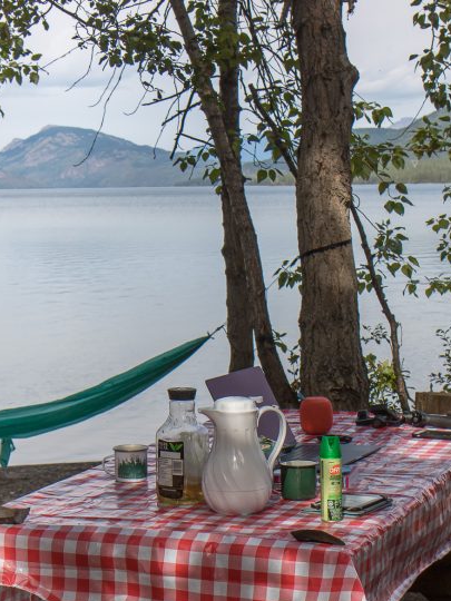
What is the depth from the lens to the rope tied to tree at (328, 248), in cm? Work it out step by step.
Opposite edges: (299, 257), (351, 240)
True size parallel to the image plane ≈ 19.0 cm
Size in pixels = √((351 - 299)² + (257 - 240)²) = 55 px
Focal length ≈ 1330 px
Depth = focal length × true size / size in pixels = 1330 × 19.0 / 55 = 459.5 cm
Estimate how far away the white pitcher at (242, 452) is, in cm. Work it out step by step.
Opposite edges: (243, 396), (243, 515)
True size parallel to the image plane ≈ 20.4 cm
Size in pixels = 515 - 396 = 119 px
Depth = focal length × true size / size in pixels = 1330 × 20.4 / 119 = 228.0 cm
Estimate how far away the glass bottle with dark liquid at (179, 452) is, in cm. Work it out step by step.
Opposite edges: (182, 387), (182, 504)
True size parallel to the image plane ≈ 21.2 cm
Size in pixels = 504 - 387 = 117 px
Depth = focal length × true size / size in pixels = 1330 × 21.2 / 117 = 241.0 cm
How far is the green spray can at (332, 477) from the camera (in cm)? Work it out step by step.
Opposite edges: (330, 434), (332, 521)
True size parallel to the image plane ≈ 14.9 cm
Size in pixels = √((332 - 330)² + (521 - 434)²) = 87 px
Depth = focal length × true size / size in pixels = 1330 × 14.9 / 87 = 227.8 cm
